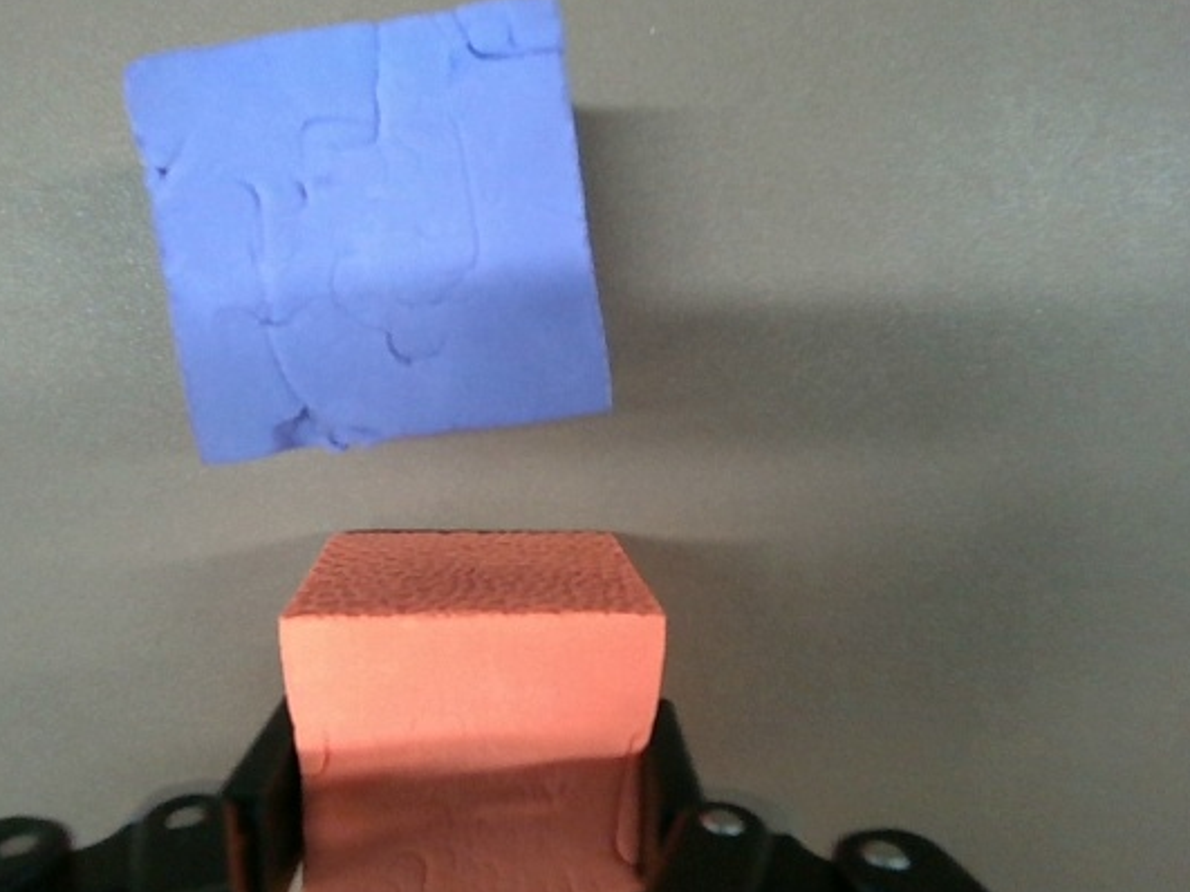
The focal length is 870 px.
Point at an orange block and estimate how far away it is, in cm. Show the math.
Location: (471, 671)
Opposite edges: (299, 753), (637, 753)
Size in pixels = 637 − 299 = 338 px
Actual size ≈ 5.3 cm
Depth = focal length × actual size / size in pixels = 870 × 5.3 / 338 = 13.6 cm
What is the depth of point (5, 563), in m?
0.190
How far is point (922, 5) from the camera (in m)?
0.174
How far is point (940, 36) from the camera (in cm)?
17.4
